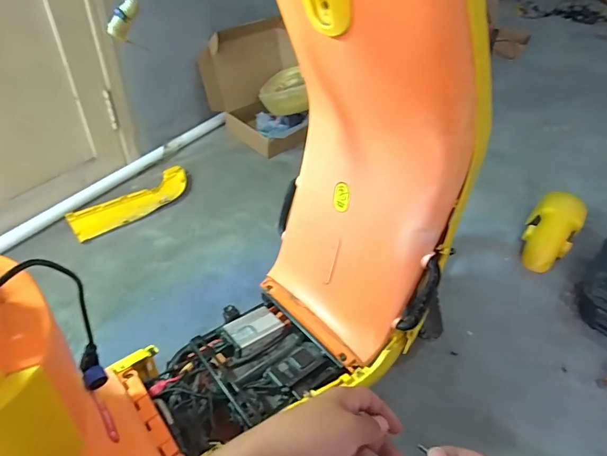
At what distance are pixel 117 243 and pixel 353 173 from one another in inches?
31.26

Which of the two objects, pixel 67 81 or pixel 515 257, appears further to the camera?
pixel 515 257

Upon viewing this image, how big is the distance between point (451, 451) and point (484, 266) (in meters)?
0.95

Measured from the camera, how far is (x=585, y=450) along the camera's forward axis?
83.0 cm

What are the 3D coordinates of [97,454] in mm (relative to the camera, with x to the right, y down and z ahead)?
(-237, 260, 456)

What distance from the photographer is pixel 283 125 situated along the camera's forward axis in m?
1.49

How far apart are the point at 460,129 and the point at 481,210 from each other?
36.38 inches

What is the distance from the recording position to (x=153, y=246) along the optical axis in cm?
113.2

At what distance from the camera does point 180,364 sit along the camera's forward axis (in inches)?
26.73

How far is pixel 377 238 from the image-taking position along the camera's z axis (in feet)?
2.09

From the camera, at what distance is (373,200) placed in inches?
24.46

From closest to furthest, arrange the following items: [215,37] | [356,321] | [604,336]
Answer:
[356,321] < [604,336] < [215,37]

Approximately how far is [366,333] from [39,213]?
3.188ft

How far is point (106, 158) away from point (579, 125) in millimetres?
2119

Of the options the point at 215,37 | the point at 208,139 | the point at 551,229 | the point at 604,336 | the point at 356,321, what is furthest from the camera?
the point at 208,139

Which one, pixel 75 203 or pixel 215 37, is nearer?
pixel 75 203

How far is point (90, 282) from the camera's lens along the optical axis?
3.322ft

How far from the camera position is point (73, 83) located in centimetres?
107.4

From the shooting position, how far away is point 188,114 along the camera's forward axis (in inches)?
58.63

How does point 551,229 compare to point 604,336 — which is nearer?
point 604,336

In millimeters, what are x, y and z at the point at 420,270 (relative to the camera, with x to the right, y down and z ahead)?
(178, 65, 602)

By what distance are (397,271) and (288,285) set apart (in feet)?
0.80

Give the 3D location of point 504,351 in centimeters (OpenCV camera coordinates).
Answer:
(51.6, 31.6, 101.8)
